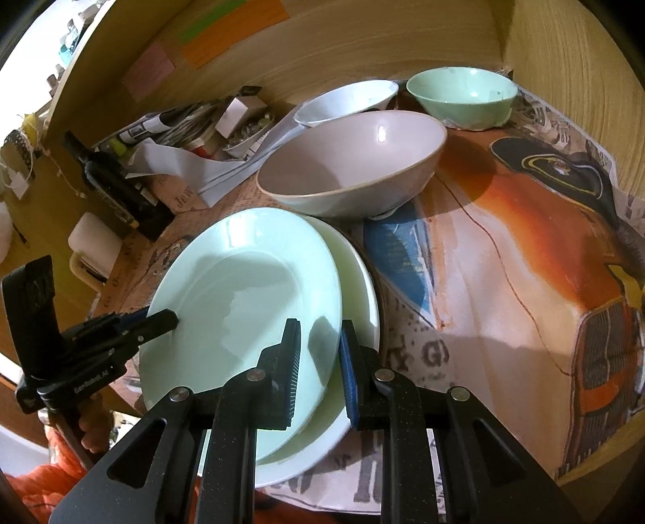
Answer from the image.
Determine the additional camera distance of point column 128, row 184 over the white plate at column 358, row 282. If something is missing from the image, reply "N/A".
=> Approx. 18.7 cm
